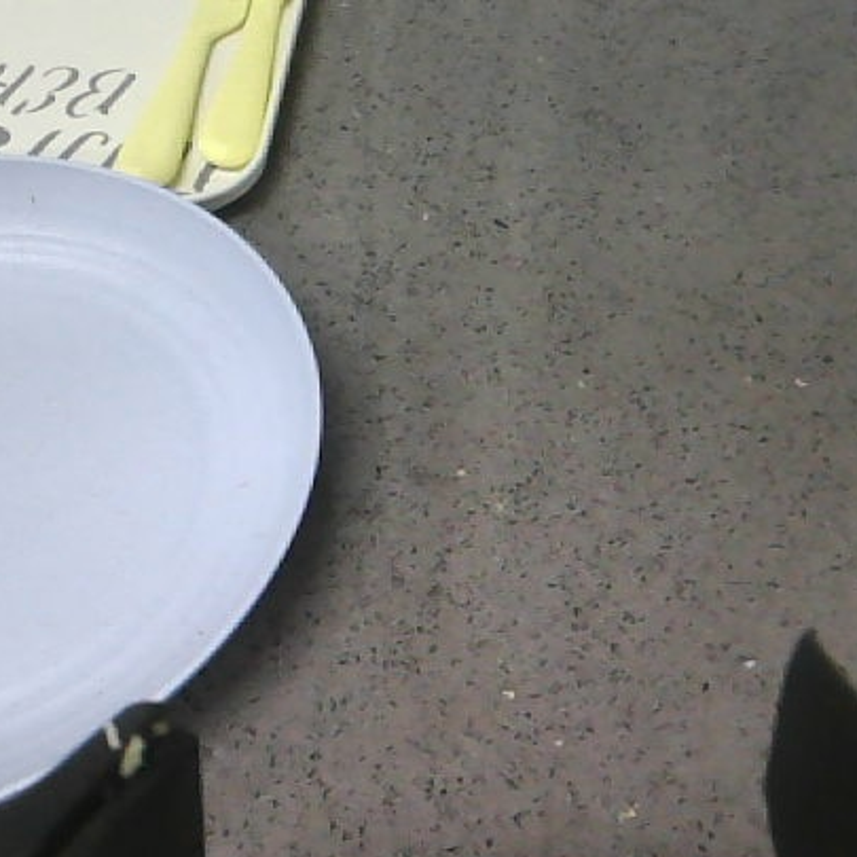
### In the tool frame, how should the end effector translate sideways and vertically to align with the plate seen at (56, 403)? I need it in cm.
Left: 13.2 cm, down: 2.2 cm

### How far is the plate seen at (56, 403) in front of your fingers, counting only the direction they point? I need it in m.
0.223 m

